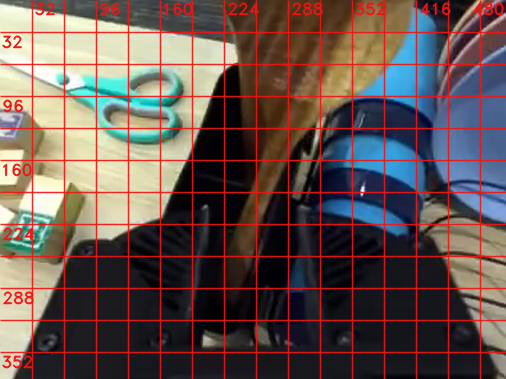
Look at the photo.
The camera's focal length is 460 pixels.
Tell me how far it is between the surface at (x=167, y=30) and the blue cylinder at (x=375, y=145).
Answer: approx 1485 mm
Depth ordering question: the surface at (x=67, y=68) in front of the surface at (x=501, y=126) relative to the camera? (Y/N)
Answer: N
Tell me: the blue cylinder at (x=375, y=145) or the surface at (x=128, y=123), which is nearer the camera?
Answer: That would be the blue cylinder at (x=375, y=145).
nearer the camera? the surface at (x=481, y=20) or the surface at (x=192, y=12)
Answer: Looks like the surface at (x=481, y=20).
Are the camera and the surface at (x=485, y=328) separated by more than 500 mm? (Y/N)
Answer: N
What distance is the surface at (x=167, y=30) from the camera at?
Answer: About 1617 mm from the camera.
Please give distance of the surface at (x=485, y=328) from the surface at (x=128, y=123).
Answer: Around 326 mm.
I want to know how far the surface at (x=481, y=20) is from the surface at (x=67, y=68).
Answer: About 353 mm, straight-line.
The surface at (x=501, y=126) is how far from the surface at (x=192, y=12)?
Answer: Roughly 1520 mm in a straight line.
